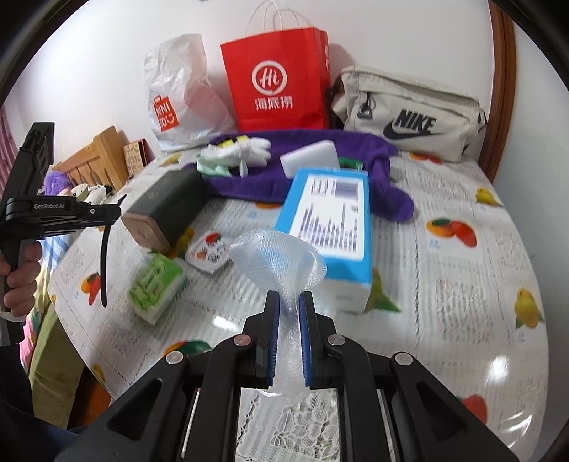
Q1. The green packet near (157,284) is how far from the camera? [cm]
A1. 21 cm

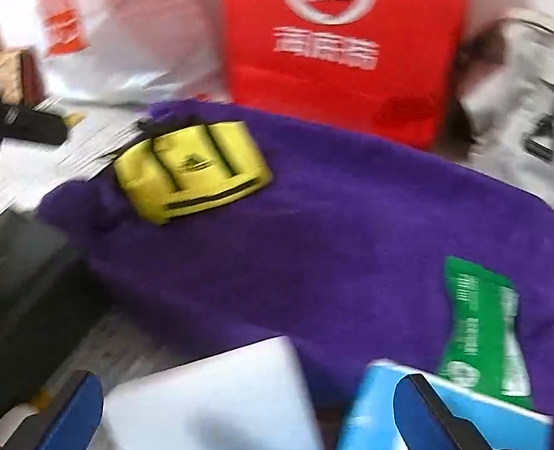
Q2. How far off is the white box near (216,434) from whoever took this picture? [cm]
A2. 13 cm

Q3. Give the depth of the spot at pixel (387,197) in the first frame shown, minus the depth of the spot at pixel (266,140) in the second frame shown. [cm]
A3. -7 cm

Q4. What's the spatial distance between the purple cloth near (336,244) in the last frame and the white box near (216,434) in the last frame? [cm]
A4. 16 cm

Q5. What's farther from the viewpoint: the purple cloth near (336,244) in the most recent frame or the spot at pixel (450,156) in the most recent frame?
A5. The spot at pixel (450,156) in the most recent frame

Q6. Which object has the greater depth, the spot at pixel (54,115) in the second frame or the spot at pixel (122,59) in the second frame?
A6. The spot at pixel (122,59) in the second frame

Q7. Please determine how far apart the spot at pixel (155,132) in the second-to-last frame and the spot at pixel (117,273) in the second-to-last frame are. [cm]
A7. 47 cm

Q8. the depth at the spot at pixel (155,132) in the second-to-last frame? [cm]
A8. 50 cm

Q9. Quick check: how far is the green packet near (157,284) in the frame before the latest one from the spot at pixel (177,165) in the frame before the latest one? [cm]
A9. 38 cm

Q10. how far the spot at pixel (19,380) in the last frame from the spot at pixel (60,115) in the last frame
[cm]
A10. 14 cm

